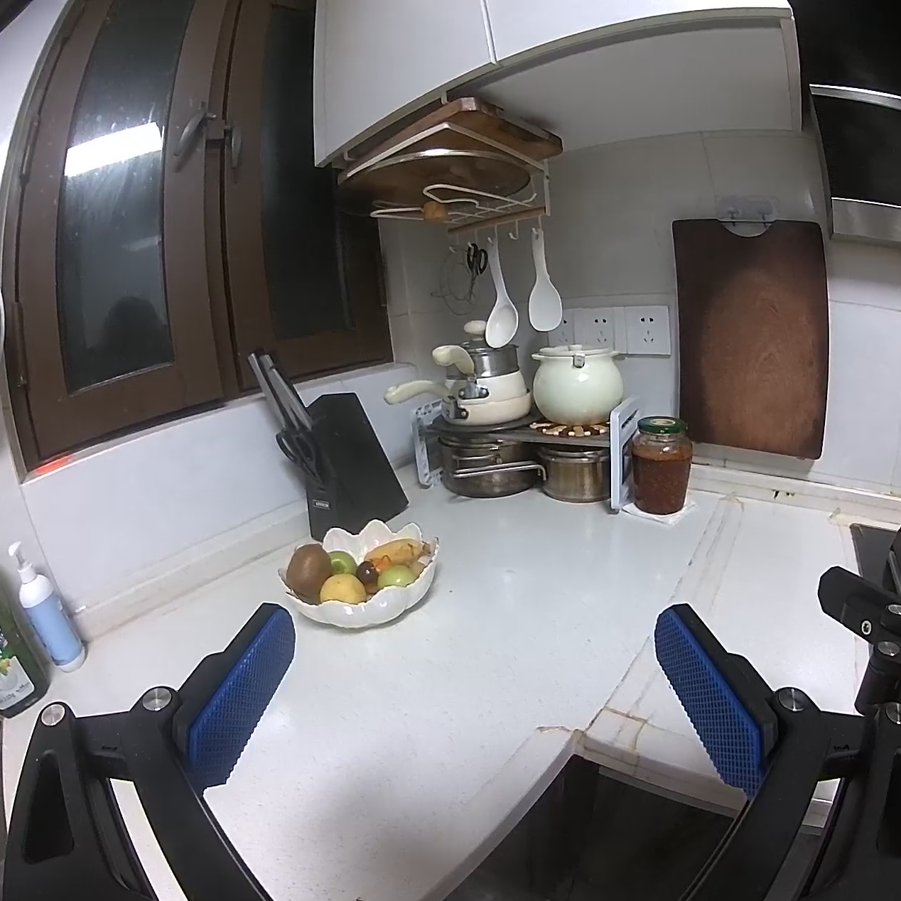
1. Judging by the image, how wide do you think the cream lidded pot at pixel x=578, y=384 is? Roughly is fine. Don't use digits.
Six inches
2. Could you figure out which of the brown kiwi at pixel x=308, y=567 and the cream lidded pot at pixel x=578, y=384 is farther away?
The cream lidded pot
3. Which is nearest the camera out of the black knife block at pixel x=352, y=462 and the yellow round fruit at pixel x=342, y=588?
The yellow round fruit
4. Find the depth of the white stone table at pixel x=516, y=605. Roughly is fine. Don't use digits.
Twenty inches
